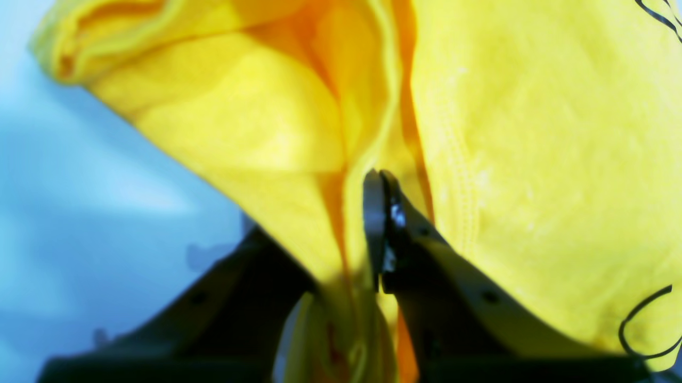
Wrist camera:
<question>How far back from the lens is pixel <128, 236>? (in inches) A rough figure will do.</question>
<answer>4 in</answer>
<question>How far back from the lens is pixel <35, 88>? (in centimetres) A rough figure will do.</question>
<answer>10 cm</answer>
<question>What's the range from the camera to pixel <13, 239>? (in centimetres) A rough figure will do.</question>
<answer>10 cm</answer>
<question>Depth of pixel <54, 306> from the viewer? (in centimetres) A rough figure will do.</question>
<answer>11 cm</answer>
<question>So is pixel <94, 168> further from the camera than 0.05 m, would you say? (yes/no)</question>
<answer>yes</answer>
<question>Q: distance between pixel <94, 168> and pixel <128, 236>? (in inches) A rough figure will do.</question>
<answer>1 in</answer>
